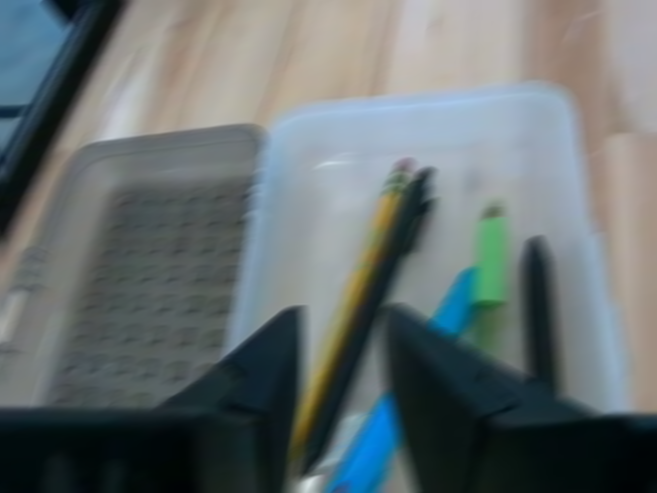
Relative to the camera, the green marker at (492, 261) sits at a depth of eighteen centimetres.
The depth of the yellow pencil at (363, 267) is twenty centimetres.
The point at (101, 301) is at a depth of twenty-four centimetres.
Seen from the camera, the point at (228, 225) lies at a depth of twenty-four centimetres.
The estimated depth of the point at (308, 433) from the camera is seventeen centimetres.
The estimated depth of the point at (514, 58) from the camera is twenty-four centimetres.
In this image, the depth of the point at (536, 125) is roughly nineteen centimetres.
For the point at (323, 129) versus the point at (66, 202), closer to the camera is the point at (323, 129).
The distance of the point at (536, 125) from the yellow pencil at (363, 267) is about ten centimetres.
